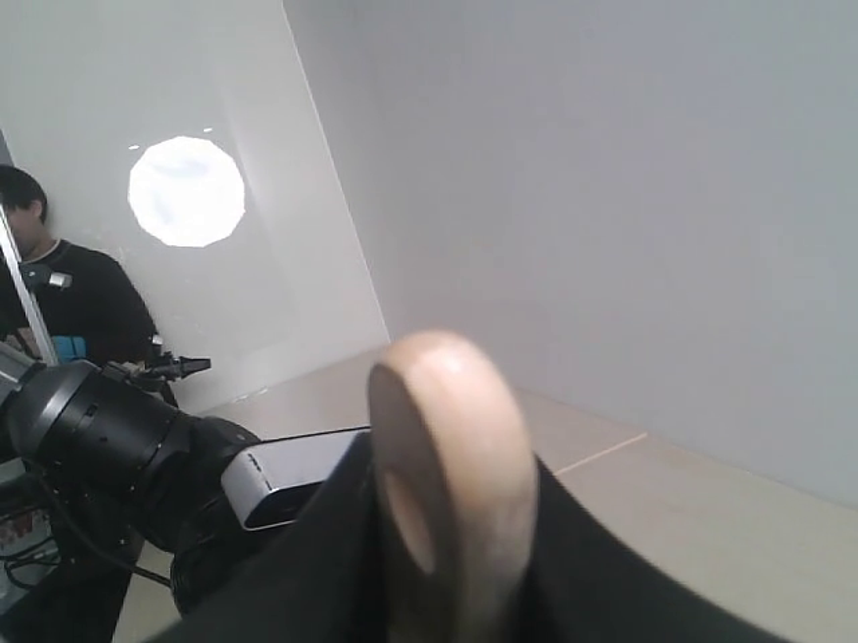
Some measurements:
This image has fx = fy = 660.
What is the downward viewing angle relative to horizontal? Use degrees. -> 9
